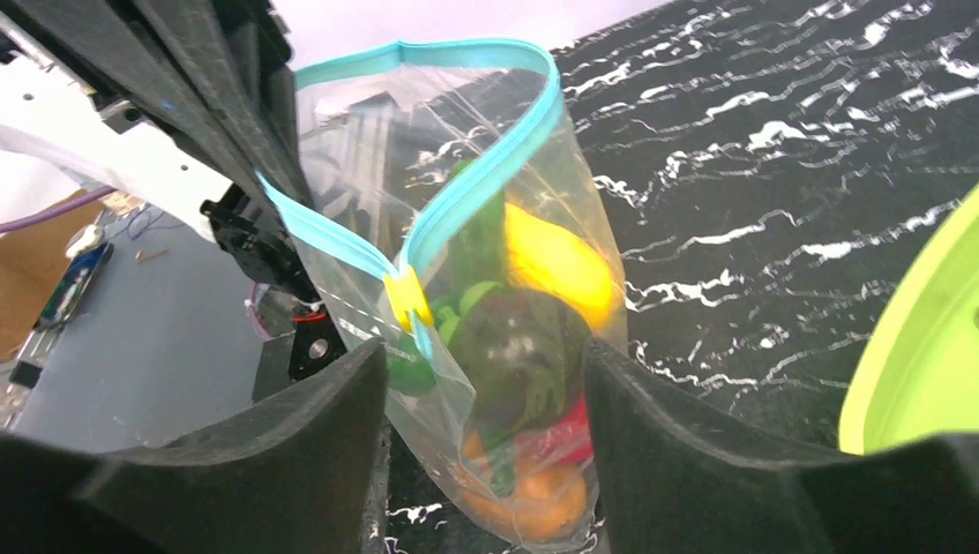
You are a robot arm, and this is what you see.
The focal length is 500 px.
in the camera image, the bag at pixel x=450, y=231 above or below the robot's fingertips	above
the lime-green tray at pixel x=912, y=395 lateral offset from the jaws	9.2 inches to the right
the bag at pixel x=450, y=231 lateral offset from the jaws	0.3 inches to the left
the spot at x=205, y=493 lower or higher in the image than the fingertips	lower
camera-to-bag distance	5.4 inches
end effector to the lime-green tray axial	1.7 inches
